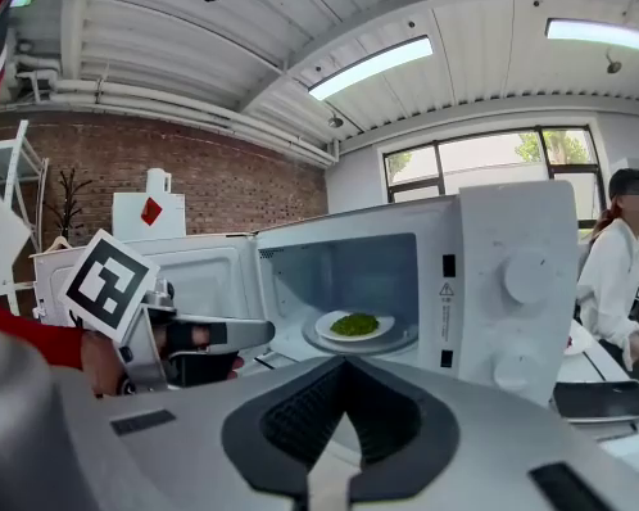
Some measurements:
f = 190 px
Distance, the control panel near 519,301 to the point at 312,198?
361 cm.
Given 30 cm, is the point at 223,334 nearer the camera than that? Yes or no?
Yes.
How far away from the viewer does the control panel near 519,301 sit?
9 cm.
How far back is the point at 358,154 relative to the point at 338,99, as seen by the camera?
109 cm.
Is the point at 312,198 less than 620 cm from the camera? Yes or no?
Yes.
Camera-to-point at 316,85 range?
156 cm.
